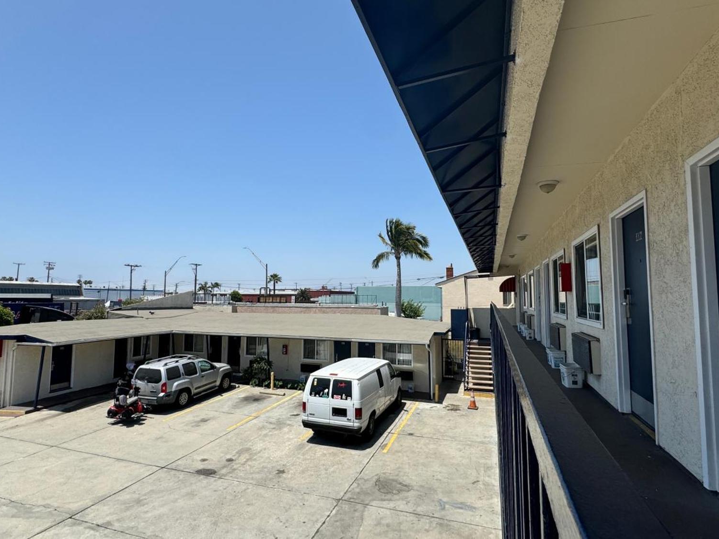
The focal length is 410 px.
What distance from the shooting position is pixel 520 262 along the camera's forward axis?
1746cm

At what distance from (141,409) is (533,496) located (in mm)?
14857

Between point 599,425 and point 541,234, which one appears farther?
point 541,234

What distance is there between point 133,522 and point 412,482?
5.28 m

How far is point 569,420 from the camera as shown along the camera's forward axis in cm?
109

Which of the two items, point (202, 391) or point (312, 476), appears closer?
point (312, 476)

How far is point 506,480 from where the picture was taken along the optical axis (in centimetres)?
248

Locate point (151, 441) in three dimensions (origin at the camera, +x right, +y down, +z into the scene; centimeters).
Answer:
(-570, 473, 1109)

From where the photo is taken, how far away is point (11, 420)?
42.8 ft

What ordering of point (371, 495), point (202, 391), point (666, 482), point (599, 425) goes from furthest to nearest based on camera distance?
point (202, 391) → point (371, 495) → point (599, 425) → point (666, 482)

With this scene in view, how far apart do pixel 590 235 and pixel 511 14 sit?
4.45 m

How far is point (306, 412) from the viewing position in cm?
1128

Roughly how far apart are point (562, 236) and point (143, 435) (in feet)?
39.7

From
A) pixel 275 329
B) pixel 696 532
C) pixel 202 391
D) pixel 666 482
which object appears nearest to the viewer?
pixel 696 532

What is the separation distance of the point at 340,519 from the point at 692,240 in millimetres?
6720

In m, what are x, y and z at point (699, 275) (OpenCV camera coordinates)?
(2.36, 0.04, 2.89)

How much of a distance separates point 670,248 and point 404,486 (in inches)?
280

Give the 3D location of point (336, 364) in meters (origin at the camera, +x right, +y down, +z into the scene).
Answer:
(-0.73, 3.02, 12.95)

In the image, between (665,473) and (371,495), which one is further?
(371,495)

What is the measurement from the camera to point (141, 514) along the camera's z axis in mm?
7174

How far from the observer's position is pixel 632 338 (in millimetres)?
4564

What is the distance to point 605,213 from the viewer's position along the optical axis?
5.16 m

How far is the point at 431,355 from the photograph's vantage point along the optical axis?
16492mm
